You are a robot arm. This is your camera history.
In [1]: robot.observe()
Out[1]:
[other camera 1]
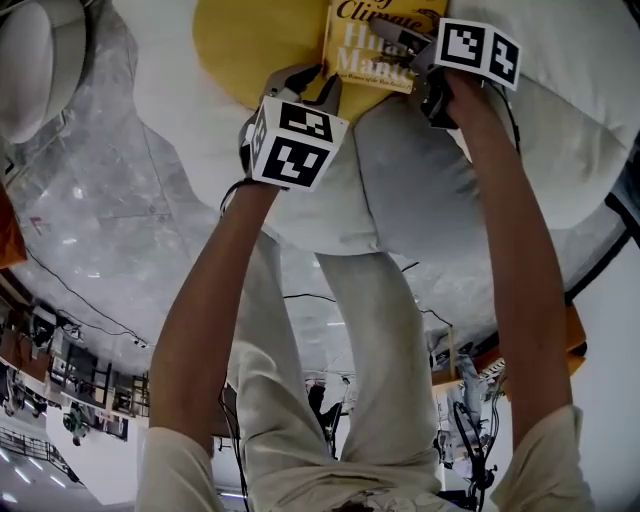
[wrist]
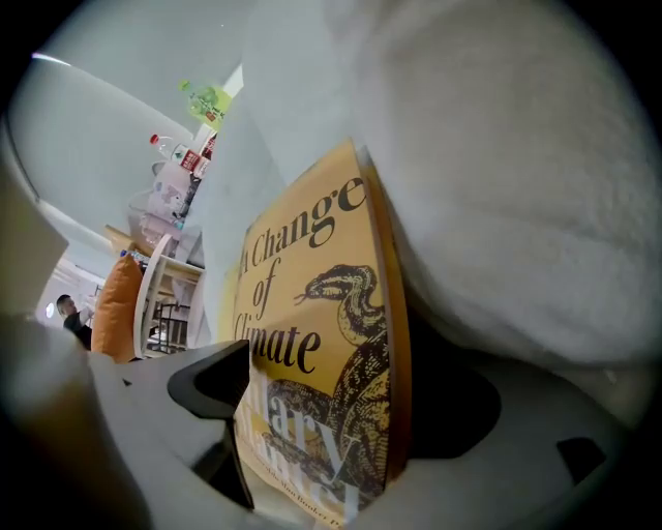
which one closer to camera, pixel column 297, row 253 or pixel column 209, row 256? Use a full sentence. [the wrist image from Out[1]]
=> Comparing how far pixel column 297, row 253 and pixel column 209, row 256 are from the camera, the nearer is pixel column 297, row 253.
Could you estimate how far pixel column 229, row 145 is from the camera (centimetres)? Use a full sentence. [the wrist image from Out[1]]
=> In camera coordinates, pixel column 229, row 145 has a depth of 22.0 cm.
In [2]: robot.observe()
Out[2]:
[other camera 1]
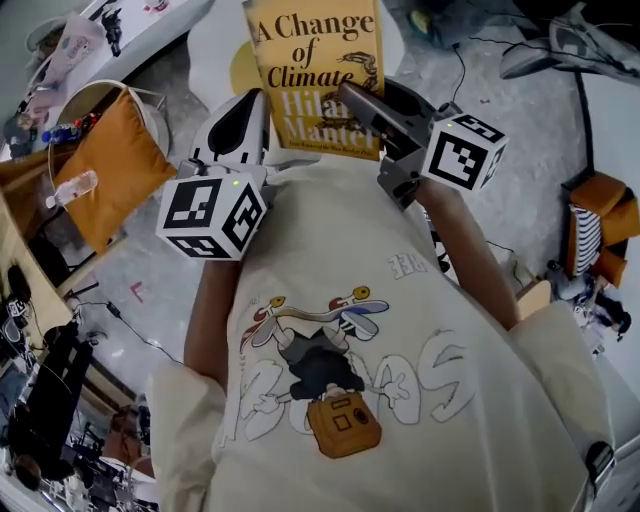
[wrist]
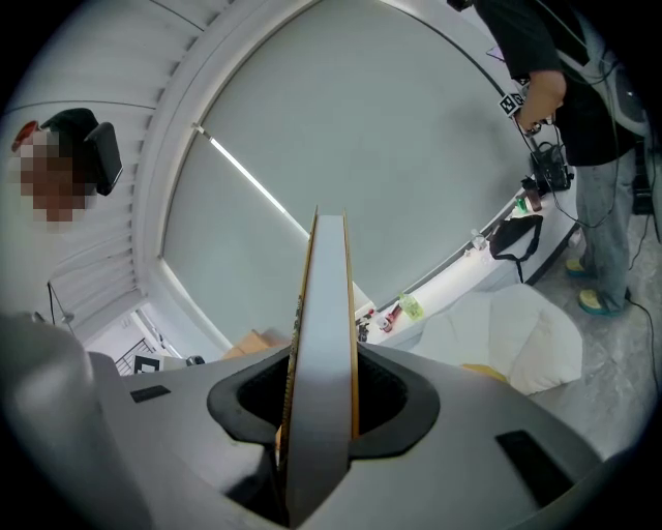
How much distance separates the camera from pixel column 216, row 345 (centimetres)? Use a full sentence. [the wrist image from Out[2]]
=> Relative to the camera, pixel column 216, row 345 sits at a depth of 143.9 cm.
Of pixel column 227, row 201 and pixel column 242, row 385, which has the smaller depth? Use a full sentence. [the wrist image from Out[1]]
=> Of pixel column 242, row 385 and pixel column 227, row 201, the one nearer the lens is pixel column 242, row 385.
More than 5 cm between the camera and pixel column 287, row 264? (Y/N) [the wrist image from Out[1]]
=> Y.
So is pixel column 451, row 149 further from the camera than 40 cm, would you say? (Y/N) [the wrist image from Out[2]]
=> Y.
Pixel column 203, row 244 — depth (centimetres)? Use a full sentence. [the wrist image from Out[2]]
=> From where the picture was taken, pixel column 203, row 244 is about 106.7 cm away.
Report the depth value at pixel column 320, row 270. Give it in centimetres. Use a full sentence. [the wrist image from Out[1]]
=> Pixel column 320, row 270 lies at roughly 9.9 cm from the camera.
